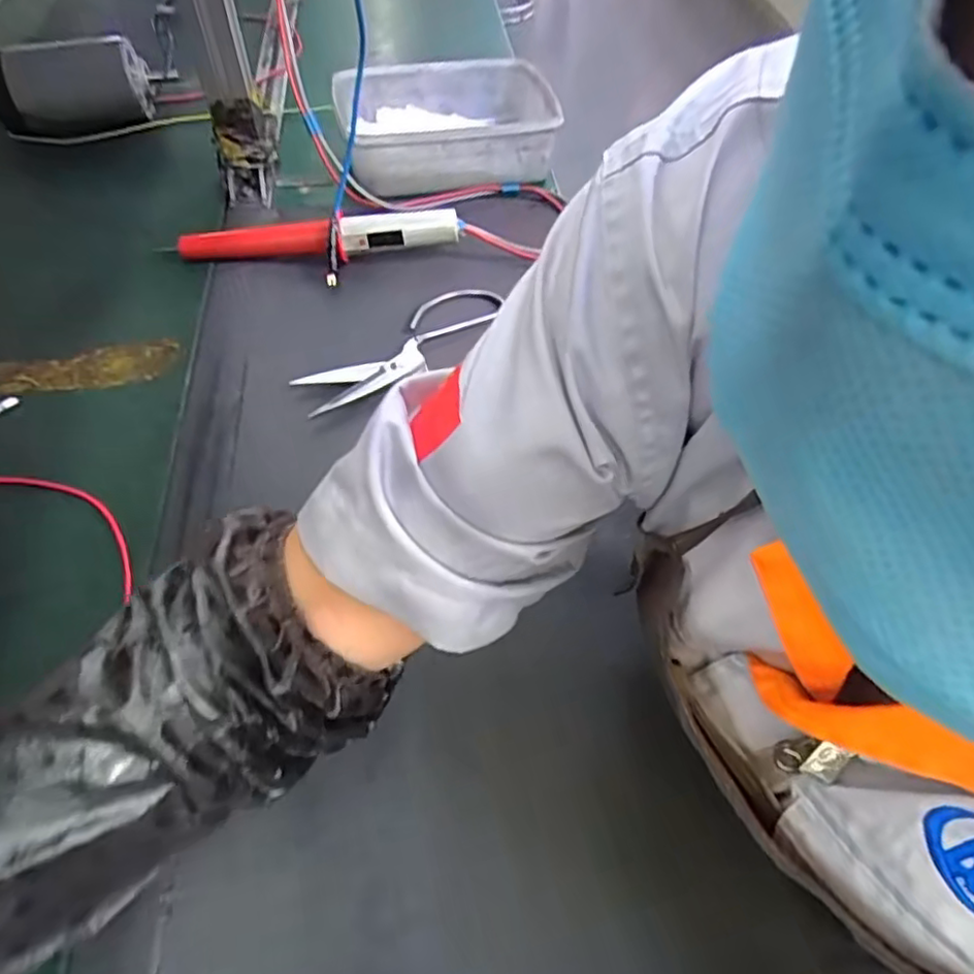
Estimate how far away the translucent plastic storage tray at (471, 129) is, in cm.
71.0
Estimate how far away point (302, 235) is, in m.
0.599
